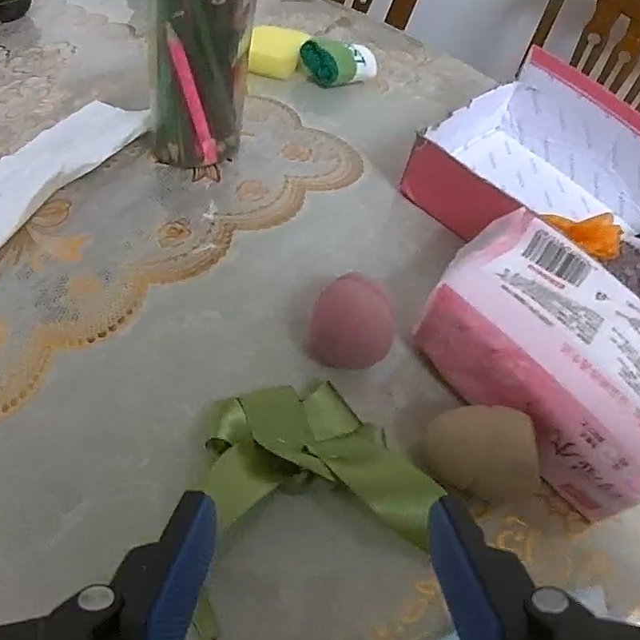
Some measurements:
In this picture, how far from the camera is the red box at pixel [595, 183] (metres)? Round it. 0.35 metres
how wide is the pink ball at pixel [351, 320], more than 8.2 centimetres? No
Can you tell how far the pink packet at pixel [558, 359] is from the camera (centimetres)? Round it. 19 centimetres
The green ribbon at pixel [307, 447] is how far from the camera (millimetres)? 201 millimetres
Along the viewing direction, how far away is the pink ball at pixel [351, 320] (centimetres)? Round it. 21 centimetres
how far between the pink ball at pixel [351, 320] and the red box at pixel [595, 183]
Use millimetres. 298 millimetres
